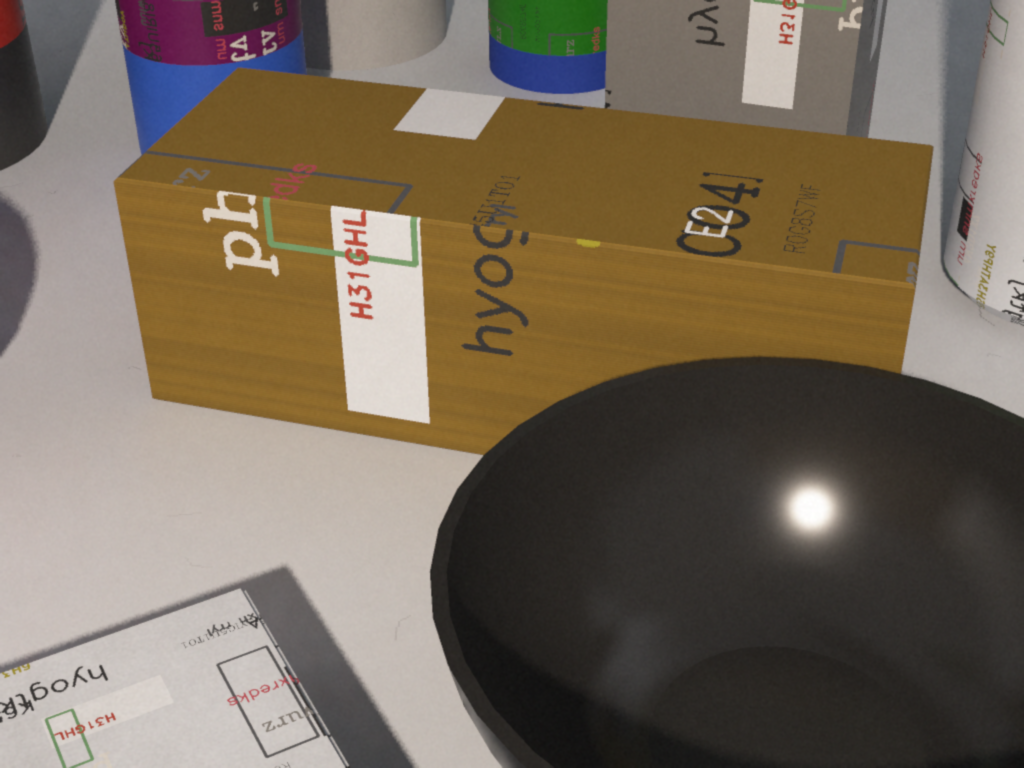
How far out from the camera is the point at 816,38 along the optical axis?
0.416 m

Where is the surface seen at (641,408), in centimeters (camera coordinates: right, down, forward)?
(2.7, 0.5, 31.5)

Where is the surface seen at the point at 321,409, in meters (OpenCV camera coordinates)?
(-0.048, 0.006, 0.378)

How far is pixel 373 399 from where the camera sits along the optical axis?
1.219 ft

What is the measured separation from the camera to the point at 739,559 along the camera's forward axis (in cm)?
32.2

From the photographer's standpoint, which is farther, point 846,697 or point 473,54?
point 473,54

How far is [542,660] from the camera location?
29.2cm

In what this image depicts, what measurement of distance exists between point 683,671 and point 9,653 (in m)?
0.143

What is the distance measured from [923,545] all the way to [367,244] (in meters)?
0.141

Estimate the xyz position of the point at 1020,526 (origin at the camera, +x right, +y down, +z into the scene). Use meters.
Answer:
(0.103, 0.029, 0.300)

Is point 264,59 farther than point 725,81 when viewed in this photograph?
Yes

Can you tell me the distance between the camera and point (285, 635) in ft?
1.054

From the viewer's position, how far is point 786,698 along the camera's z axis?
0.300 meters

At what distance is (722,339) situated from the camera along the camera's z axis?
0.333 m

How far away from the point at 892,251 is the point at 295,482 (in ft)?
0.497

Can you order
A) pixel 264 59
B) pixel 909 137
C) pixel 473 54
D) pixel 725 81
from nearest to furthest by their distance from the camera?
pixel 725 81 < pixel 264 59 < pixel 909 137 < pixel 473 54

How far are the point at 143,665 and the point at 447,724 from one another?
6.2cm

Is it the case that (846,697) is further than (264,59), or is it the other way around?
(264,59)

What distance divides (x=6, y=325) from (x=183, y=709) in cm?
19.3

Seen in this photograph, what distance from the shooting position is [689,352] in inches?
13.29

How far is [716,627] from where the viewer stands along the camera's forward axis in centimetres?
31.5

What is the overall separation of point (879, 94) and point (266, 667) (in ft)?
1.195

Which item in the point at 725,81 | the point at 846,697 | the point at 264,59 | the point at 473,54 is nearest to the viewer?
the point at 846,697
